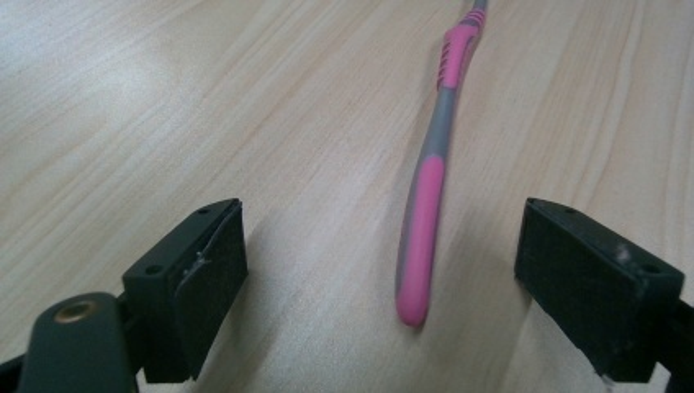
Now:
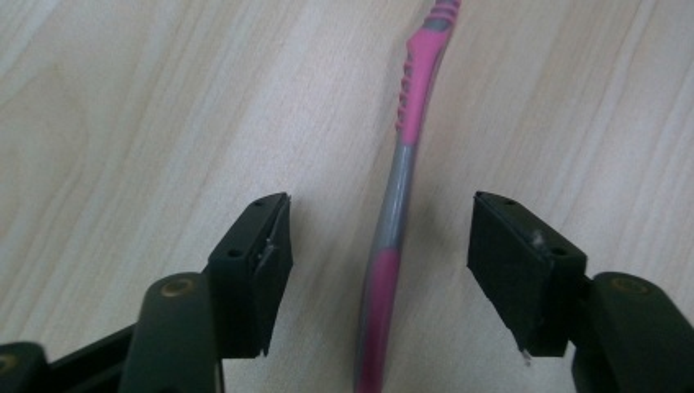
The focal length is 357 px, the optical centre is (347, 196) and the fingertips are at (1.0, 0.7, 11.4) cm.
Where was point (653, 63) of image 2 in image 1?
[656, 57]
